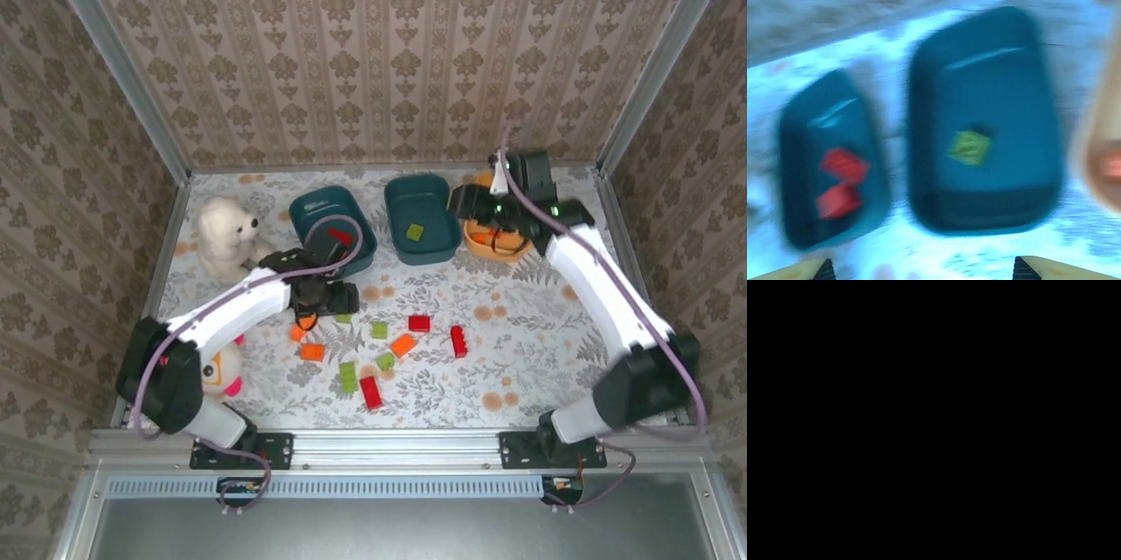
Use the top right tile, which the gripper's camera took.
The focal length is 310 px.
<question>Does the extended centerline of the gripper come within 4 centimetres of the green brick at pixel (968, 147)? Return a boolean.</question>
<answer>false</answer>
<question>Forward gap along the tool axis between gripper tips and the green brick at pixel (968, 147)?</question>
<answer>10.1 inches</answer>
